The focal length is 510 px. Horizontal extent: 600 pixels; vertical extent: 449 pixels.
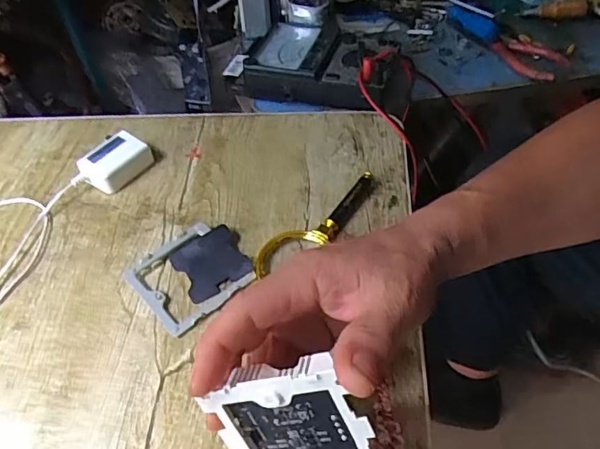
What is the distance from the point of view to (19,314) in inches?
17.04

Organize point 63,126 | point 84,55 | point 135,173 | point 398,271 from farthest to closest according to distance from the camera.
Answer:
point 84,55 > point 63,126 > point 135,173 > point 398,271

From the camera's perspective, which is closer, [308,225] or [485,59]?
[308,225]

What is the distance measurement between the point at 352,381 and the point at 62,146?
48.6 cm

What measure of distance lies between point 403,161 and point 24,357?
38.1 cm

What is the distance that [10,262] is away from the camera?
468 mm

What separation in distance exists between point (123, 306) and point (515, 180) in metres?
0.320

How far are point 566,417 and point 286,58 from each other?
27.19 inches

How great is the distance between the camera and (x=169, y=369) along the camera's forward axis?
0.387 m

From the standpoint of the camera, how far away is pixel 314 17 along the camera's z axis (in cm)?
65.2

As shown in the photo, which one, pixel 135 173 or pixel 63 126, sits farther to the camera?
pixel 63 126

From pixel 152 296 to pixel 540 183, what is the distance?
12.16 inches

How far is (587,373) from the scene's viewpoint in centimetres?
84.7

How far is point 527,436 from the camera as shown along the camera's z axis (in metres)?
0.790

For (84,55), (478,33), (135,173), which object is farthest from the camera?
(84,55)

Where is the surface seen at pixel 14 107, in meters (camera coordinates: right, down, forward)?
(-0.360, -0.147, 0.649)

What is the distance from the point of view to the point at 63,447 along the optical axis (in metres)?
0.354

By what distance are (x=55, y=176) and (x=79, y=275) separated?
15.1 cm

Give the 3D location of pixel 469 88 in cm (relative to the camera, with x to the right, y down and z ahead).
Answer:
(20.3, -16.2, 61.6)

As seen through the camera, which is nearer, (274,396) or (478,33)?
(274,396)

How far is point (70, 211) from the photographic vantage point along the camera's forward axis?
1.671ft

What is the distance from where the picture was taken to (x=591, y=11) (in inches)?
27.36

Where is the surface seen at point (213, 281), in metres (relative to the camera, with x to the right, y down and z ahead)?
(-0.073, 0.048, 0.435)
